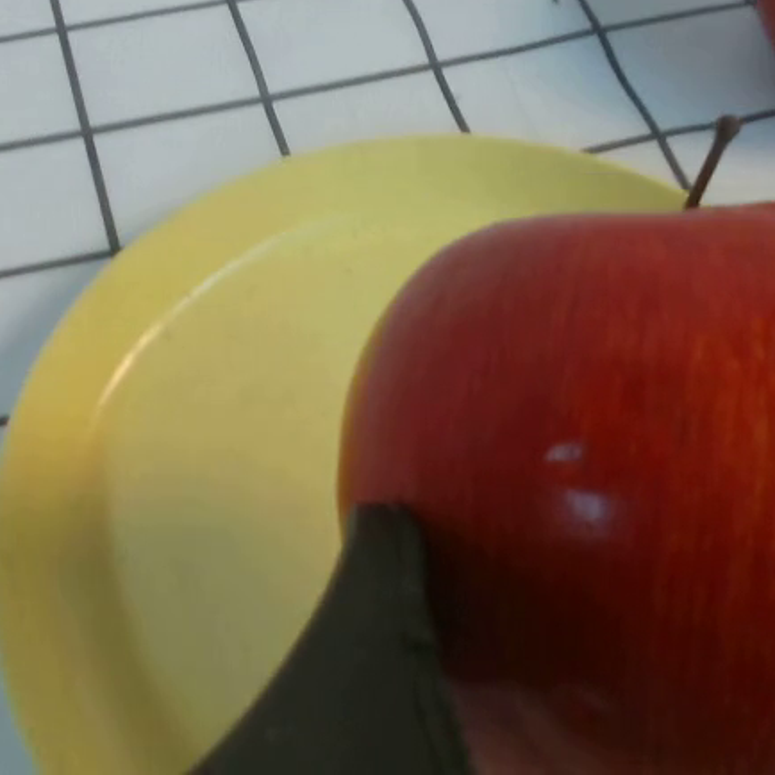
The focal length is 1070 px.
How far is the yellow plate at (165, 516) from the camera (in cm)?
23.6
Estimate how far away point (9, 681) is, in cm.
19.2
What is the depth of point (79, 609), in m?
0.210
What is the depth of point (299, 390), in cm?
24.2
